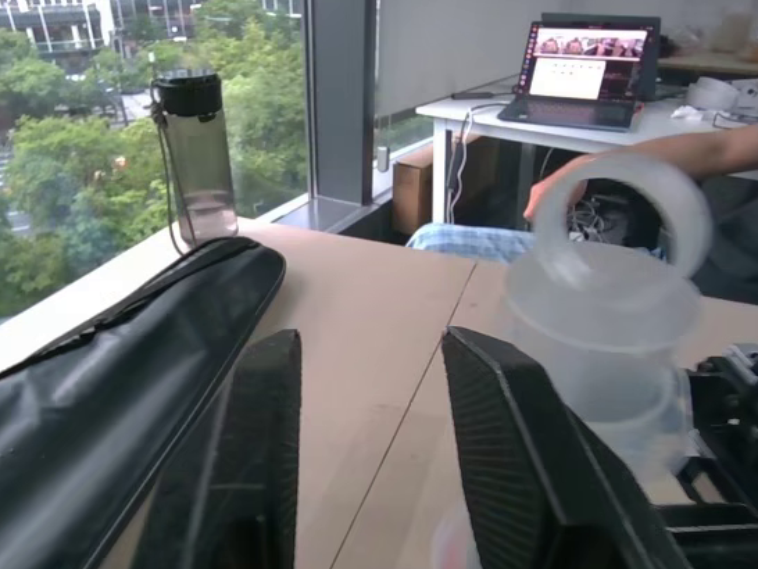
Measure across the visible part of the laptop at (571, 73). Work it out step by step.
True size ≈ 24.9 cm
Edges: (523, 69), (640, 80)
Apparent size = √((640 − 523)² + (80 − 69)²) = 118 px
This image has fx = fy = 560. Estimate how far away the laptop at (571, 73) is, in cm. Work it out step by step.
Distance from the camera = focal length × true size ÷ apparent size = 560 × 24.9 ÷ 118 = 118.2 cm
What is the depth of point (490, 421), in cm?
7.6
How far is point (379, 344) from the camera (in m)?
0.464
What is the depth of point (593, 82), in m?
1.234
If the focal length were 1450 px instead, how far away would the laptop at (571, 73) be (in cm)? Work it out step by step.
Distance from the camera = focal length × true size ÷ apparent size = 1450 × 24.9 ÷ 118 = 306.0 cm
